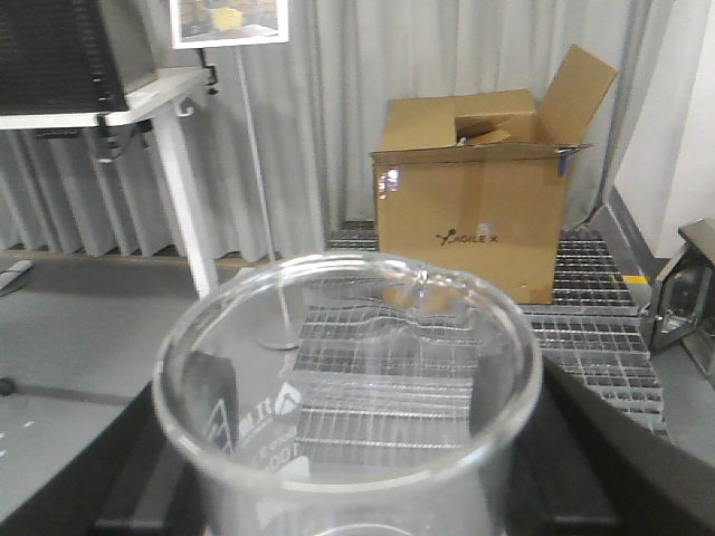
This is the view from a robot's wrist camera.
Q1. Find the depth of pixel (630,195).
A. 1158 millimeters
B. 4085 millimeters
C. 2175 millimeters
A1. C.

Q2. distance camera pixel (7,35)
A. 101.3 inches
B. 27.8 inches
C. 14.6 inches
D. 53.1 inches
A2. D.

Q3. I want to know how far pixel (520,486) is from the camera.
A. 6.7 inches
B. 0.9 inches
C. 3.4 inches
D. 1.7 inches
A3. C.

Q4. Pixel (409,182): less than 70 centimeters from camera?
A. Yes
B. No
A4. B.

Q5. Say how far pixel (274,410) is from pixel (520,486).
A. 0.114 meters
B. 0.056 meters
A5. B.

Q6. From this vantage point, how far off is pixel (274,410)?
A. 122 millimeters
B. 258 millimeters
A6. A.

